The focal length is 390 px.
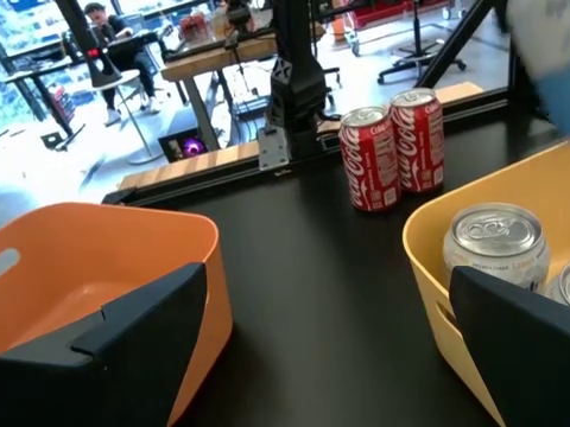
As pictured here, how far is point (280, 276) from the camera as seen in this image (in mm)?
489

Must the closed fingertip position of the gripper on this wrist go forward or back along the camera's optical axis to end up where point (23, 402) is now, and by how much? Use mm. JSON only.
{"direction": "back", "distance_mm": 64}

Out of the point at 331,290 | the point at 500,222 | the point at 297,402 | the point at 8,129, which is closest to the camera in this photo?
the point at 500,222

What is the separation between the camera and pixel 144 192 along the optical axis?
77.8 centimetres

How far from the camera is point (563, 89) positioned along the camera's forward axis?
239 millimetres

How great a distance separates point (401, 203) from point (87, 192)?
3.04m

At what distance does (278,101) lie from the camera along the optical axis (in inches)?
23.96

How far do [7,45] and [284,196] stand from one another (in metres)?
4.46

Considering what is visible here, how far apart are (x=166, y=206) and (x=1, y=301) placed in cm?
33.7

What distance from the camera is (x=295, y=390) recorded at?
350 millimetres

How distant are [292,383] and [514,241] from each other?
23.1 cm

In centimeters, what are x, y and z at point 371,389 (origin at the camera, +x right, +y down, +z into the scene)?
(7.6, 15.5, 33.3)

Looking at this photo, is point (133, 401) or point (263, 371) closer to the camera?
point (133, 401)

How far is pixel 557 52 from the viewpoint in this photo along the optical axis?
0.24 metres

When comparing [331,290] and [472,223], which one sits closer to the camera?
[472,223]

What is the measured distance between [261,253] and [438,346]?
0.28 m

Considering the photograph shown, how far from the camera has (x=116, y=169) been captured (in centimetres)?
328.4

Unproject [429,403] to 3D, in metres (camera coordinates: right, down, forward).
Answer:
(0.119, 0.157, 0.309)

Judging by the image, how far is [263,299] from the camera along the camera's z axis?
1.515 ft

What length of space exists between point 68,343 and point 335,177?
62.2cm

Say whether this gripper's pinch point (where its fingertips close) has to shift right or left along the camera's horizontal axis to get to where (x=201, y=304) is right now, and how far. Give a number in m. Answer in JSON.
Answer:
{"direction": "left", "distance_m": 0.035}

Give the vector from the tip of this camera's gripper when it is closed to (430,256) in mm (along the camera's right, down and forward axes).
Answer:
(104, 15, 197)

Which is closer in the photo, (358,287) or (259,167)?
(358,287)

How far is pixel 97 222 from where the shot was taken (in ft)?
1.60

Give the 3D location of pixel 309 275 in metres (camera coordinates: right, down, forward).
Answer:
(0.030, 0.077, 0.476)

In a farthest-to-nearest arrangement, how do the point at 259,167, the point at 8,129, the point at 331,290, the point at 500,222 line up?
the point at 8,129, the point at 259,167, the point at 331,290, the point at 500,222

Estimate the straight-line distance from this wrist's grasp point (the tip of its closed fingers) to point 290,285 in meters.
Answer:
0.37
